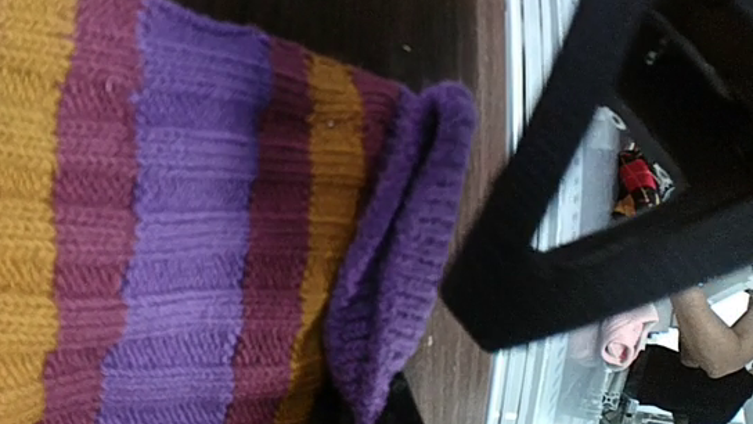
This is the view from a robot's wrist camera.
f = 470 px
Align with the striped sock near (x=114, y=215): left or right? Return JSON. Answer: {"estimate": "left"}
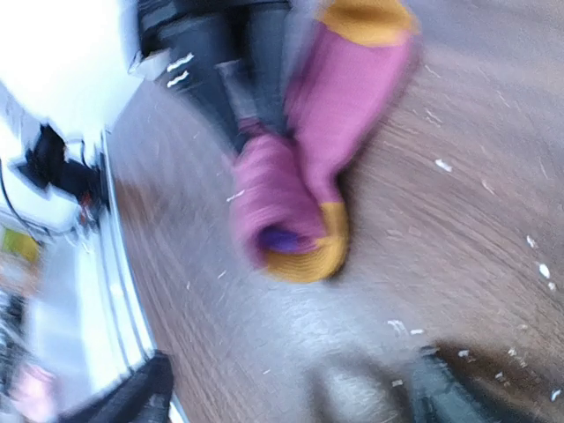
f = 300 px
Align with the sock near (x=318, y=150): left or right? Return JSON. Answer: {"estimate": "right"}
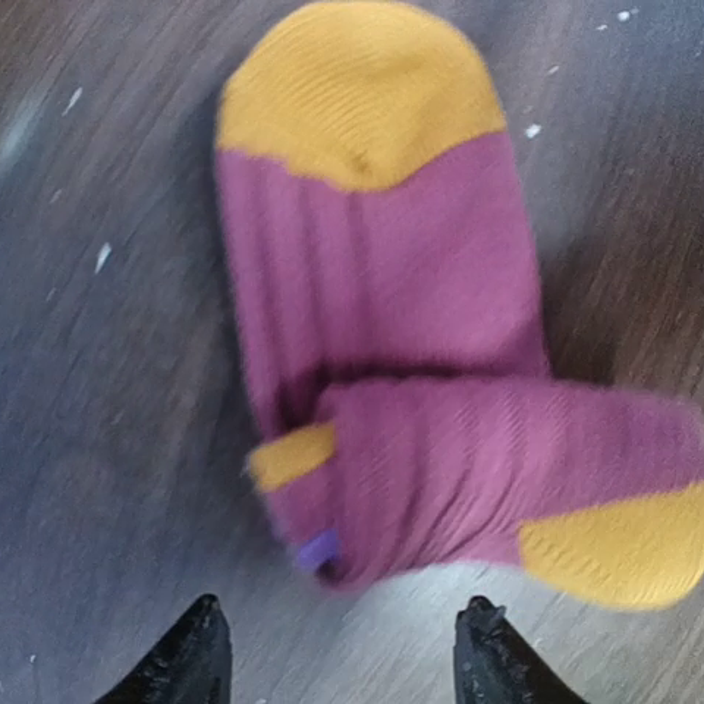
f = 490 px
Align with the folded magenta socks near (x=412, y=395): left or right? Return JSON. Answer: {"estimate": "right"}
